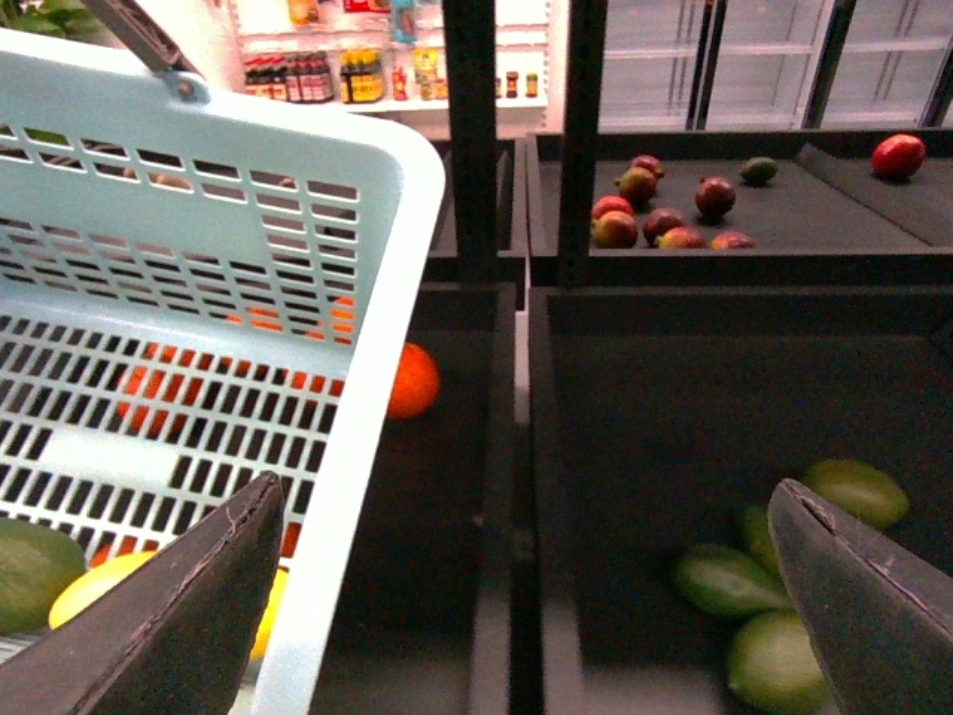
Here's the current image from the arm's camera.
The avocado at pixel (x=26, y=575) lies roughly 35.1 cm from the fingertips.
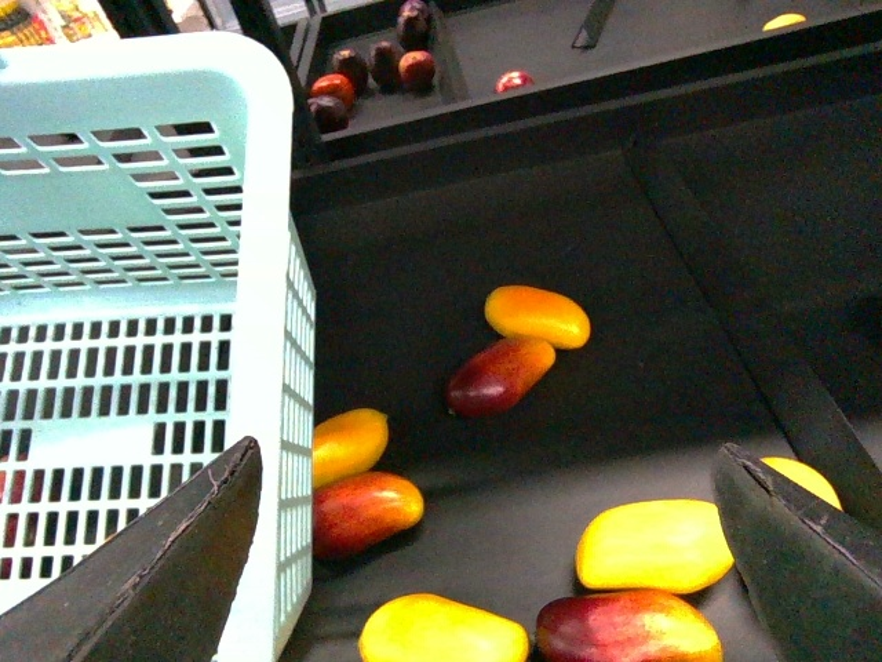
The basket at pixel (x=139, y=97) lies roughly 22.2 cm from the fingertips.
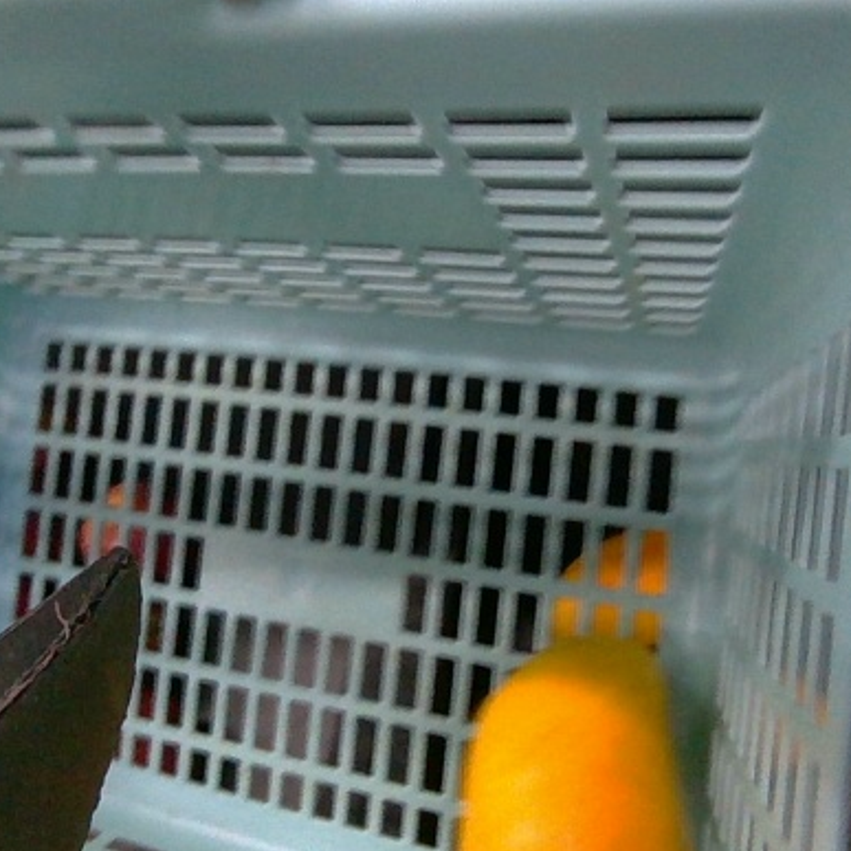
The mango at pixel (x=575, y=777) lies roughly 16.2 cm from the fingertips.
